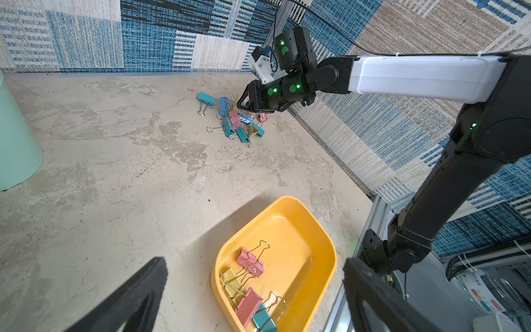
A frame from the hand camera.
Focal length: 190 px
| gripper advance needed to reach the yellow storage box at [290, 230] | 26.0 cm |
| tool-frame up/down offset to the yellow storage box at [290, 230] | 24.6 cm down |
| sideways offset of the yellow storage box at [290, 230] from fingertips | 8.0 cm right |
